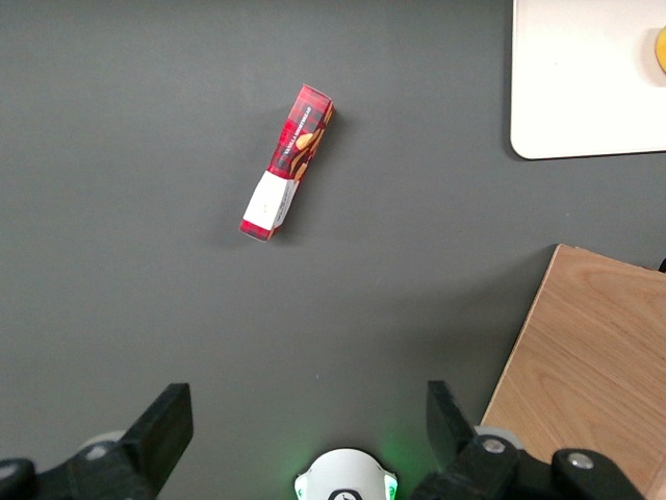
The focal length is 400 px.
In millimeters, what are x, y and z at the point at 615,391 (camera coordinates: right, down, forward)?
(318, 154, 457)

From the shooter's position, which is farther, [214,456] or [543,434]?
[214,456]

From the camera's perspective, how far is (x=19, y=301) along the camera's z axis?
2.220 feet

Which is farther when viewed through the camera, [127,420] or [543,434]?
[127,420]

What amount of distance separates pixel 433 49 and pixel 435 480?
624 mm

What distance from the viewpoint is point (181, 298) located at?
67.2 cm

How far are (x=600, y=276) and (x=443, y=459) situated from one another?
514 mm

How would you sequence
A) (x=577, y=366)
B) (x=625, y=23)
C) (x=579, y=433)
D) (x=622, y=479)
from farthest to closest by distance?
(x=625, y=23), (x=577, y=366), (x=579, y=433), (x=622, y=479)

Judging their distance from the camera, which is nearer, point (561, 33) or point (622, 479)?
point (622, 479)

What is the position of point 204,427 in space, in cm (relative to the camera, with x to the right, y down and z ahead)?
(-23.6, 30.9, 72.2)

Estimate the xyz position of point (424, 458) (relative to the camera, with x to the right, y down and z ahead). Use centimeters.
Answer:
(16.0, 36.9, 72.9)

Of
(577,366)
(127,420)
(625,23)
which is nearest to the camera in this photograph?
(577,366)

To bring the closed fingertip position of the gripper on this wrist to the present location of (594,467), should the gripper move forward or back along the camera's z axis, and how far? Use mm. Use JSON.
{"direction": "back", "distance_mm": 72}

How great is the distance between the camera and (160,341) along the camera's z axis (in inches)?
27.11

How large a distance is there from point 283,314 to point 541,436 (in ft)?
1.371

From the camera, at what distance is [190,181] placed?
2.073ft

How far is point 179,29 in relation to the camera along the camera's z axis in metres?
0.587

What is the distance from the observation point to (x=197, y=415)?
2.354 feet

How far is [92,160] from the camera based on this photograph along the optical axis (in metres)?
0.627

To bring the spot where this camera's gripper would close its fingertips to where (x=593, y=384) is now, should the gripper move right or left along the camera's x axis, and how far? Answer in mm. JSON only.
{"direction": "right", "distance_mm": 326}

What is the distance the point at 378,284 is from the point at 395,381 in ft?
0.582

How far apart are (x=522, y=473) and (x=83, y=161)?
2.350 ft

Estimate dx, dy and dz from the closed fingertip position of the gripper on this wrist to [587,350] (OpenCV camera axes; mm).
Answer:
(334, 69, 349)

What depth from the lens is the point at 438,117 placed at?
606 mm

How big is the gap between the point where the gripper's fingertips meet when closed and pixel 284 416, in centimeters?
60.3

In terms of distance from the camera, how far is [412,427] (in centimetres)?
71.6

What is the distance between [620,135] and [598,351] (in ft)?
1.102
